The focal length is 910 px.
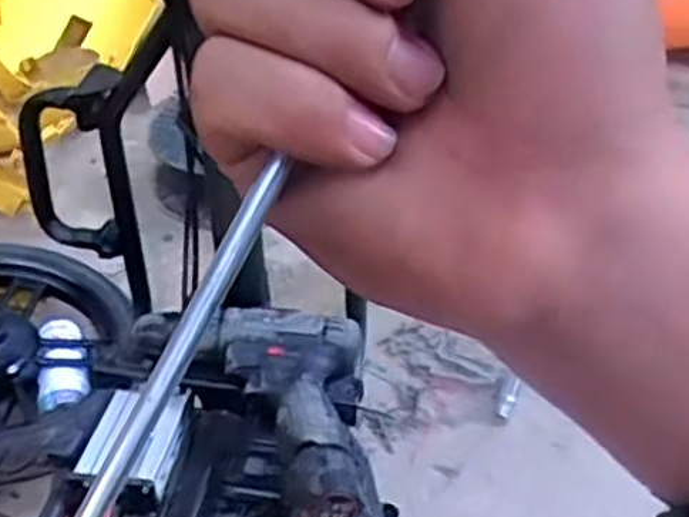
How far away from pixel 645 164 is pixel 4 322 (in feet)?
3.521

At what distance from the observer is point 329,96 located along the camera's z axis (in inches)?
6.97

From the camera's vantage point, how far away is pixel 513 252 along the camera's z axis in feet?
0.605

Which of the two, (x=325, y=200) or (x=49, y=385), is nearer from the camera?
(x=325, y=200)

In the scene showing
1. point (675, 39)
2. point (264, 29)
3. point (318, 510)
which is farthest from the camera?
point (675, 39)

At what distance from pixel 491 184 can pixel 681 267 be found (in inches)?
1.96

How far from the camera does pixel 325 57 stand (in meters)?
0.175

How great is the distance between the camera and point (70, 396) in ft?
3.693

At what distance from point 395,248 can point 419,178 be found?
0.015 m

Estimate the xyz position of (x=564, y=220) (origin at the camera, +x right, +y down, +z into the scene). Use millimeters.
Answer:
(43, -7, 183)

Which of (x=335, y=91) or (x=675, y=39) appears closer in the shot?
(x=335, y=91)

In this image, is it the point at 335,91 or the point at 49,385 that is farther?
the point at 49,385

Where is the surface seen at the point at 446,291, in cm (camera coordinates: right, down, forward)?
(2.1, 0.7, 19.0)

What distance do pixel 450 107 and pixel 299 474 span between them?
49.5 centimetres

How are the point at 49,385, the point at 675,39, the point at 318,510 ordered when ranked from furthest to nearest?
the point at 675,39 → the point at 49,385 → the point at 318,510

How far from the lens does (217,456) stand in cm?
75.4

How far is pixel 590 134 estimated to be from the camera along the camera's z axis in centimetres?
17.8

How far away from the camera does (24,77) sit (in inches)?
73.38

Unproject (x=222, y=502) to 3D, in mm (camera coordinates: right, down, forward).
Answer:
(-96, 193, 713)

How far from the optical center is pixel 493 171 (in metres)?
0.181

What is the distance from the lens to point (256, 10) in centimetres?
17.3

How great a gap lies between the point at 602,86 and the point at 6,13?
2.038 meters

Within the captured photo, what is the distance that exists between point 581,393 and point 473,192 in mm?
66
